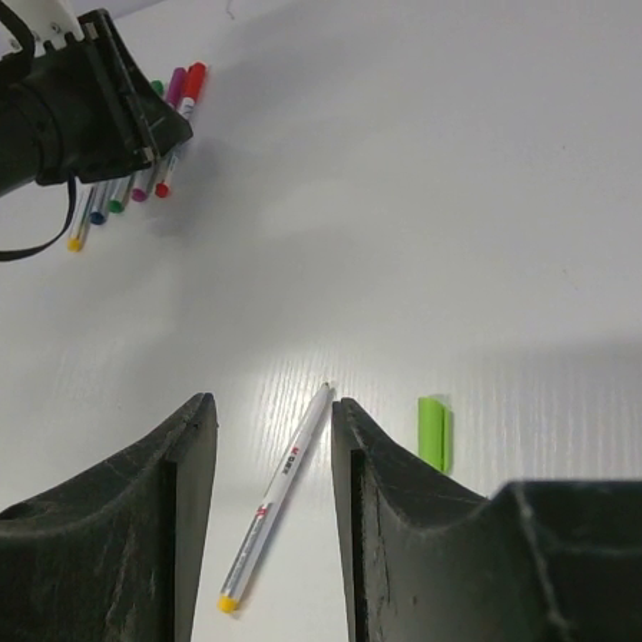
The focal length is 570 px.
Query: The white pen at (251, 548) won't move. To reach it, does the red cap at (194, 82) go up or down in the image?
Result: down
Query: Is moving the gripper left a move away from the white pen at (251, 548)?
Result: No.
Query: Is the gripper to the right or left of the red cap at (194, 82) in the image?
Result: right
Query: Would moving the gripper ahead by 1 centimeter leave its fingertips short of the white pen at (251, 548)?
Result: Yes.
